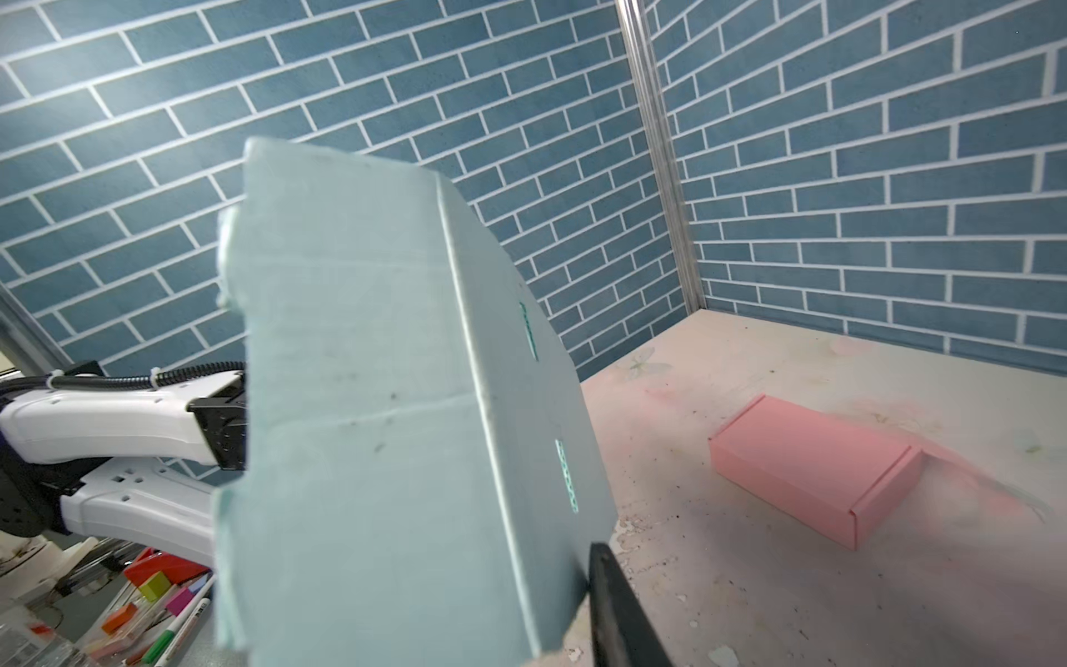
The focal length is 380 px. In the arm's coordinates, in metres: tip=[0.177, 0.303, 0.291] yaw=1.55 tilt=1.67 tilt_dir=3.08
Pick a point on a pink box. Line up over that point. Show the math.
Pink box: pixel (835, 471)
Where the gripper would land: (538, 564)
Error right in the image ~ 0.212 m
Error up in the image ~ 0.220 m
Image right, in the arm's axes = (cos(yaw), sin(yaw)) = (cos(1.55), sin(1.55)) = (0.021, 1.000)
Image up, in the arm's axes = (-sin(yaw), cos(yaw)) = (-1.000, 0.021)
Move = error right * image right + error up * image up = 0.212 * (0.021, 1.000) + 0.220 * (-1.000, 0.021) = (-0.216, 0.217) m
Goal = tip + move = (0.177, 0.303) + (-0.216, 0.217) = (-0.039, 0.520) m
Distance to move = sqrt((-0.216)**2 + 0.217**2) = 0.306 m
Lined up before the move (within 0.02 m)? 0.306 >= 0.02, so no
